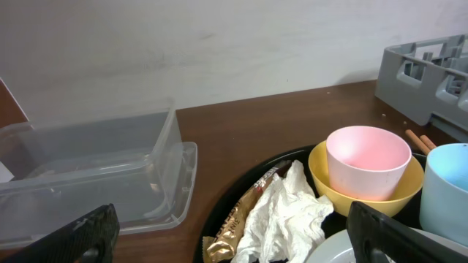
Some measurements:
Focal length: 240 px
Query: If the image were mistakenly rotated 180 degrees, which side of centre would the pink cup at (x=368, y=152) land on, left or right?
Result: Left
Query: Which way should the shallow black tray at (x=333, y=225) slide to get farther from the centre of the photo, right or left?
Result: Right
Query: If you number the objects in this photo along a horizontal line so that the pink cup at (x=368, y=152) gets a larger number than the gold-brown wrapper at (x=220, y=247), do you start counting from the left or right?
Result: Left
